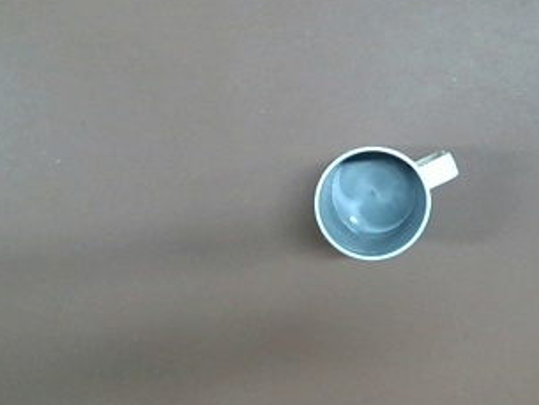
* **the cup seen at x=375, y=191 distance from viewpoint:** 22.8 inches
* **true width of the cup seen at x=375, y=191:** 3.7 inches
